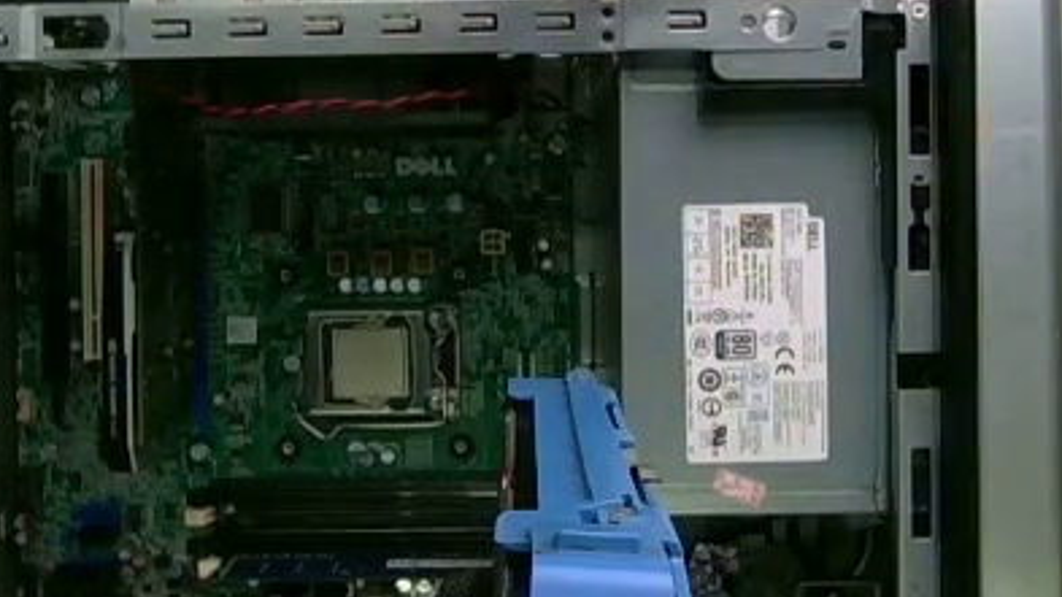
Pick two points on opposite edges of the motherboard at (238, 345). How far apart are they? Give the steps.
True span ≈ 24.6 cm
Endpoints: (17, 348), (582, 341)
Span in pixels = √((582 − 17)² + (348 − 341)²) = 565 px
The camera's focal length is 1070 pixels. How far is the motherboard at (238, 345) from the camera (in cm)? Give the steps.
Depth = focal length × true span / span in pixels = 1070 × 24.6 / 565 = 46.6 cm
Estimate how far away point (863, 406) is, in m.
0.318
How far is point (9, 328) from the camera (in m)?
0.458
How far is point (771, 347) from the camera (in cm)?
32.0
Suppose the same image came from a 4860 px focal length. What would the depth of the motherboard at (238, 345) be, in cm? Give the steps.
Depth = focal length × true span / span in pixels = 4860 × 24.6 / 565 = 211.6 cm
